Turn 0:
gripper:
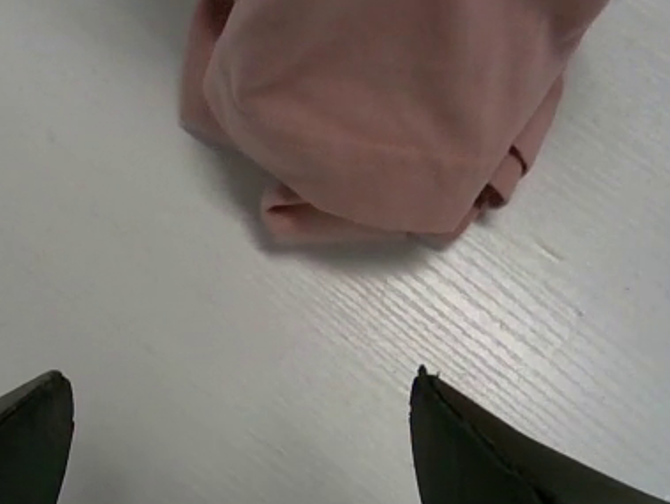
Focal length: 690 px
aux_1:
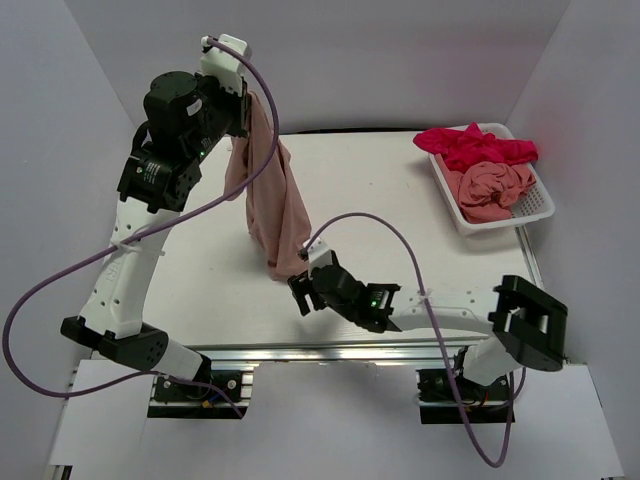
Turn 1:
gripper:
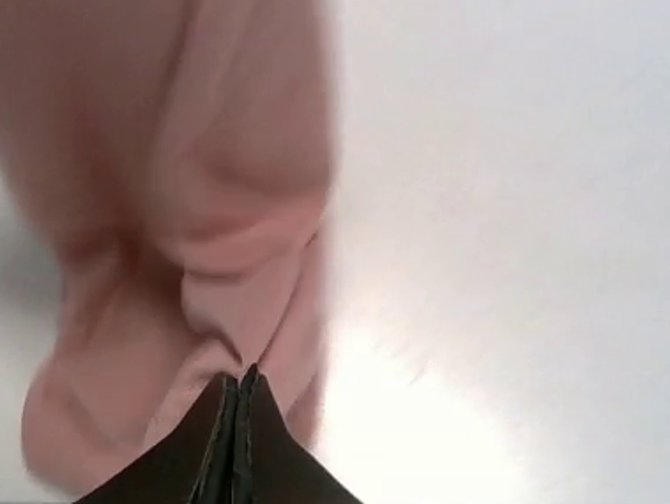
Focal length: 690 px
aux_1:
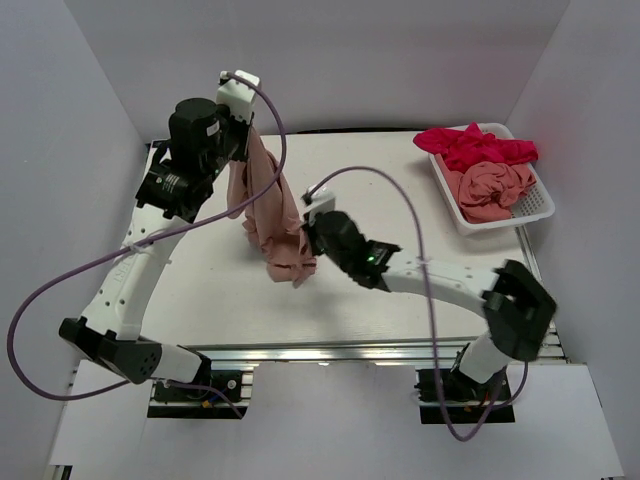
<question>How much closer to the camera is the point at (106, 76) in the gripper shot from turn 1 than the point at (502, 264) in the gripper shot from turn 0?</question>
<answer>41 millimetres.</answer>
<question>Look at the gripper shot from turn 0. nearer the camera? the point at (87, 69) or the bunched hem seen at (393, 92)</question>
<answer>The bunched hem seen at (393, 92).</answer>
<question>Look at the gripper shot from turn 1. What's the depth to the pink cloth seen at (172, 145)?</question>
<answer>Approximately 240 millimetres.</answer>
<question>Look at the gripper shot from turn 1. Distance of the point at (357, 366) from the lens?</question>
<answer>Approximately 328 millimetres.</answer>
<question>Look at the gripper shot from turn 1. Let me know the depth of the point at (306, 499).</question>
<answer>Approximately 79 millimetres.</answer>
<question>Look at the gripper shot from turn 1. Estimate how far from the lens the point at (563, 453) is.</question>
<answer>Approximately 318 millimetres.</answer>
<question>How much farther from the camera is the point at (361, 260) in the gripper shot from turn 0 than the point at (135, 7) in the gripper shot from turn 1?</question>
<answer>59 millimetres.</answer>
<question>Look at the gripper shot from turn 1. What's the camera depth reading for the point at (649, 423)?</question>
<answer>Approximately 326 millimetres.</answer>
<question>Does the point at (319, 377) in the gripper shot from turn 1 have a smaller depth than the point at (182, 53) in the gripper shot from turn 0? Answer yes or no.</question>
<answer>No.</answer>
